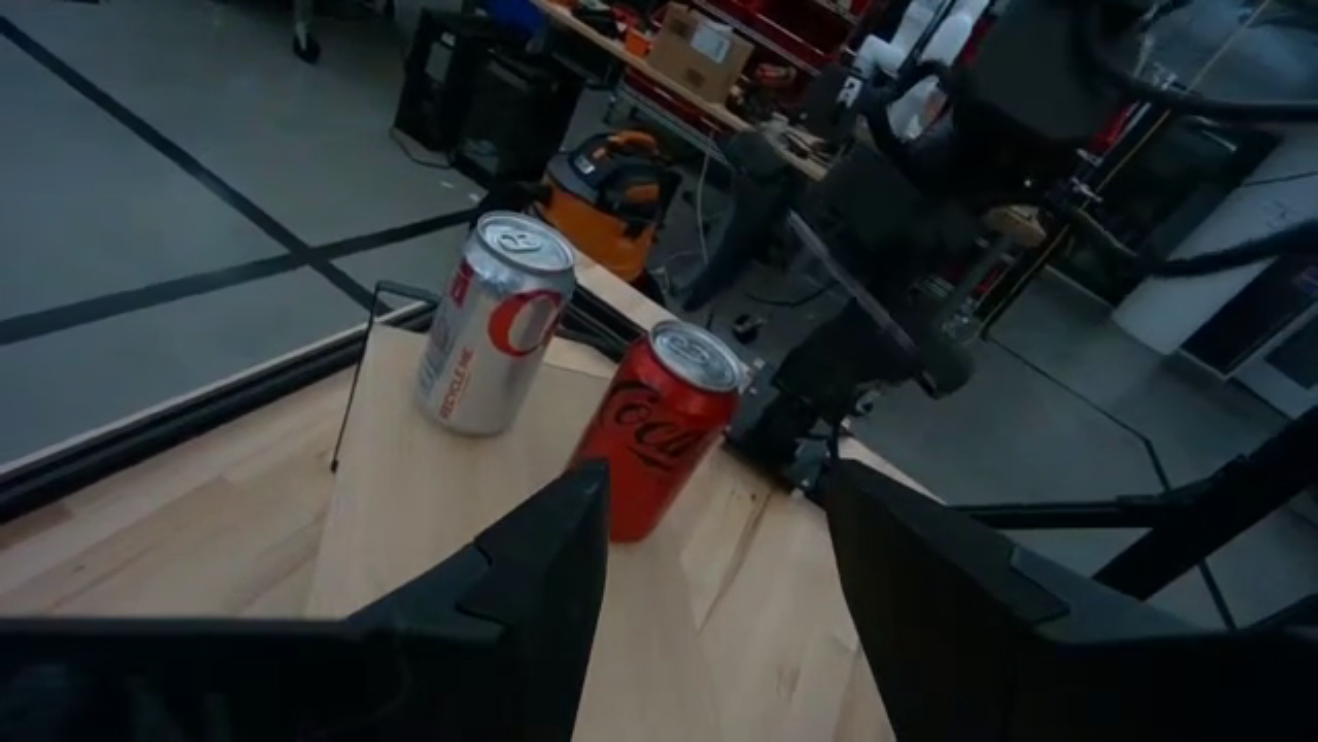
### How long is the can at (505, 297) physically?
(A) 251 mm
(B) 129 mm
B

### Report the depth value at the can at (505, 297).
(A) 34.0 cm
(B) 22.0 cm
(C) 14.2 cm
A

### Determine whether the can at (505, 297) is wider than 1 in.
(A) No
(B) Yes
B

